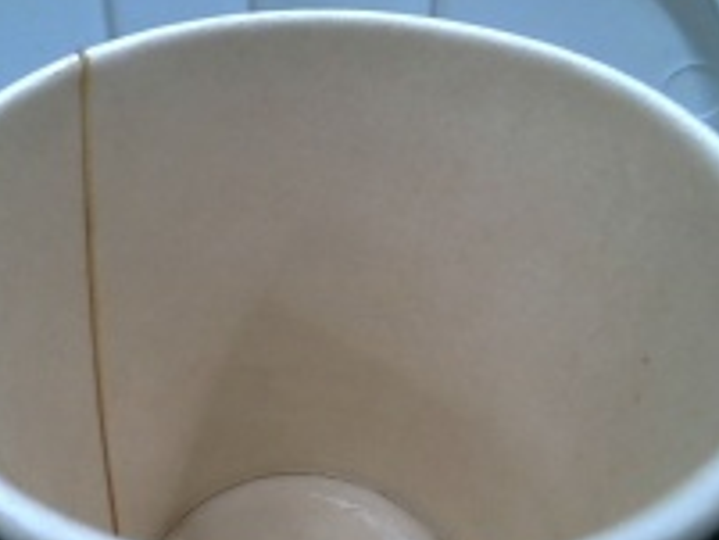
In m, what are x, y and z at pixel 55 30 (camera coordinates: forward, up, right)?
(0.156, 0.050, -0.063)

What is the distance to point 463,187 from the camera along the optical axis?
0.326 ft

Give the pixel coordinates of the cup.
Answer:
[327, 377]

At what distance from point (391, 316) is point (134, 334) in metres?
0.040

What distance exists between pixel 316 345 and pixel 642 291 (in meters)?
0.062

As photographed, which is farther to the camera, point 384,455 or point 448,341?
point 384,455

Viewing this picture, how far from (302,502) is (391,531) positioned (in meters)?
0.019

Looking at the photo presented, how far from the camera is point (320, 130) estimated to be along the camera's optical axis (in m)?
0.100

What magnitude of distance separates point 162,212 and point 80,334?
1.9 centimetres

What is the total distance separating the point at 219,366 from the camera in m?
0.133

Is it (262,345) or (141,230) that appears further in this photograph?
(262,345)

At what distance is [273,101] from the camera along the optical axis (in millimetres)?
97

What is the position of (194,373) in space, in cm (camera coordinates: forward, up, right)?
(13.0, -1.8, -2.8)

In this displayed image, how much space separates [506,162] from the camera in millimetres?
95

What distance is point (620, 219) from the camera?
87mm

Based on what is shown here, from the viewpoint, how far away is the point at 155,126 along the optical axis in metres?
0.092

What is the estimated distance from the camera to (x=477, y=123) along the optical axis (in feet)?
0.312

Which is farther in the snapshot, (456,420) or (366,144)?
(456,420)
